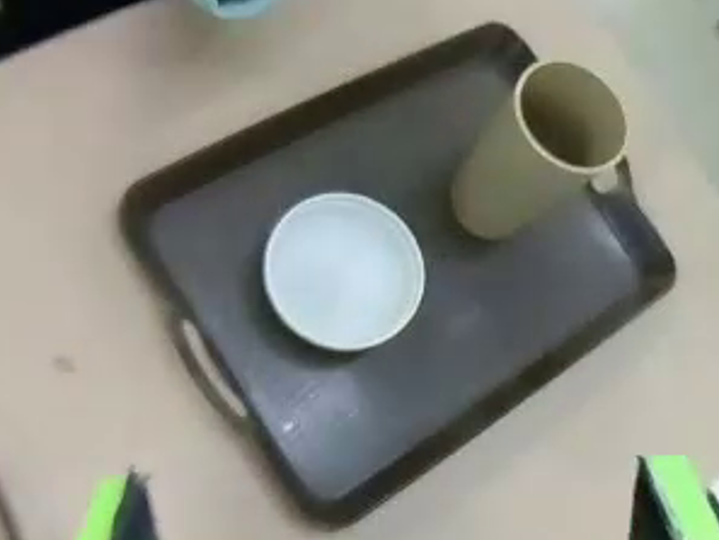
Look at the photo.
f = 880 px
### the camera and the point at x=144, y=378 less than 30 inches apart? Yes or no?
yes

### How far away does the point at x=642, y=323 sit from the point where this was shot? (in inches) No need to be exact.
29 inches

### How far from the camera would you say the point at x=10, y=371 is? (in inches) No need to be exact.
23 inches

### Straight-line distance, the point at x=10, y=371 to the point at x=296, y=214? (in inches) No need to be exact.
9 inches

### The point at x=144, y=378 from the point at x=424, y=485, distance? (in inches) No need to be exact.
9 inches

